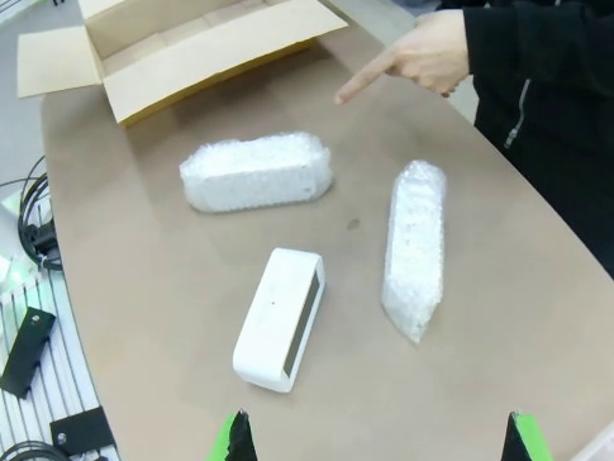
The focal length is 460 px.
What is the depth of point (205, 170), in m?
0.491
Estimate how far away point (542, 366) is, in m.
0.472
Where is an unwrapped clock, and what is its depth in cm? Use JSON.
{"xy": [281, 315], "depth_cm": 42.1}
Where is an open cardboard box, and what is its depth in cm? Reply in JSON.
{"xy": [186, 28], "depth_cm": 75.5}
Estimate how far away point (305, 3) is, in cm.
60.2
